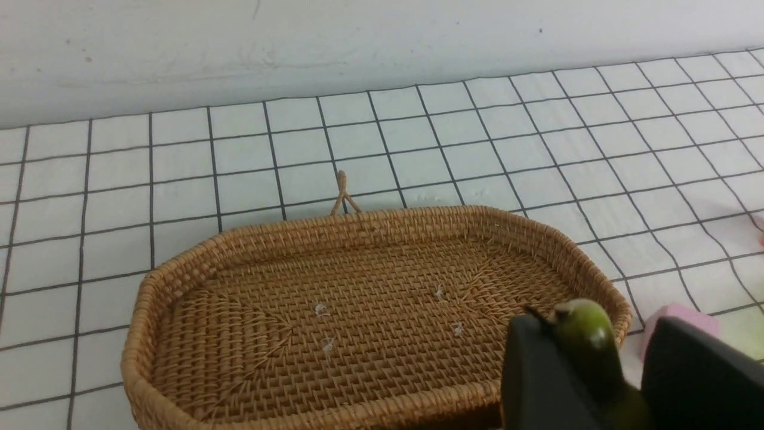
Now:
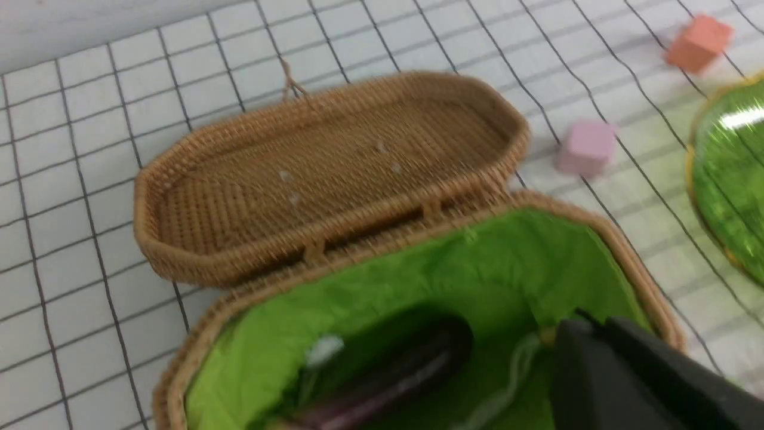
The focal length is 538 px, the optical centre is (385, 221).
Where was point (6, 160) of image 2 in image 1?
[3, 221]
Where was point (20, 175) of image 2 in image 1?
[13, 242]
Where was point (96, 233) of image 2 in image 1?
[80, 332]
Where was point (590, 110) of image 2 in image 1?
[676, 285]
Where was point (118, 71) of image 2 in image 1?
[154, 146]
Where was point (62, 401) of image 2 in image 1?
out of view
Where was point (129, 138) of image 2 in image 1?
[148, 223]
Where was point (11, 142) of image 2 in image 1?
[14, 201]
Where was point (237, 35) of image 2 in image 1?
[292, 131]
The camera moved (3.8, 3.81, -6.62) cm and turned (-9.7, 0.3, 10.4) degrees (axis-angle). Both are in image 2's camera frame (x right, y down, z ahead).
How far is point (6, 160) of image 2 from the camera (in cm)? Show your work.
Same point in image 1: (3, 221)
Lens distortion: small
Without the rotation = (3, 221) rotated by (9.7, -0.3, -10.4) degrees = (-5, 200)
Shift in y = 200 − 160 = 40 px
Pixels from centre = 200 − 221 = -21 px
Depth = (focal length × move down − pixels from centre × move ahead) ÷ shift = (538 × 3.81 − (-21) × (-6.62)) ÷ 40 = (2049.78 − 139.02) ÷ 40 = 1910.76 ÷ 40 = 47.8 cm
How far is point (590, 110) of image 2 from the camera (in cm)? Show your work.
Same point in image 1: (676, 285)
Lens distortion: small
Without the rotation = (676, 285) rotated by (9.7, -0.3, -10.4) degrees = (672, 141)
Shift in x = 672 − 590 = 82 px
Pixels from centre = 672 − 385 = 287 px
Depth = (focal length × move right − pixels from centre × move ahead) ÷ shift = (538 × 3.8 − 287 × (-6.62)) ÷ 82 = (2044.4 − (-1899.94)) ÷ 82 = 3944.34 ÷ 82 = 48.1 cm
